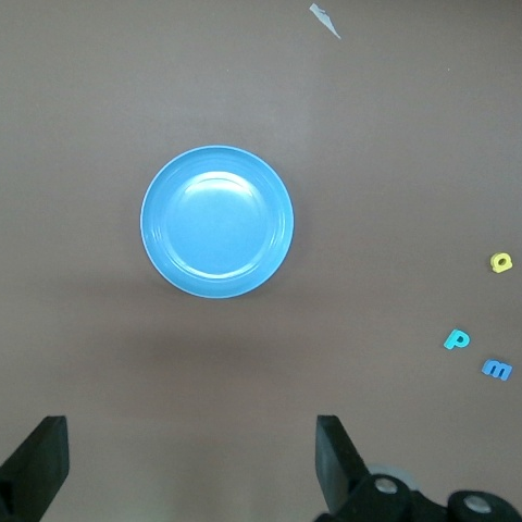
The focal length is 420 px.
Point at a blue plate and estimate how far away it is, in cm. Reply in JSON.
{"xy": [218, 214], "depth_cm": 56.1}
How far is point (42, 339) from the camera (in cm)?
59.2
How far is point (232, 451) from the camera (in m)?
0.628
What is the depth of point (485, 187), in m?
0.568
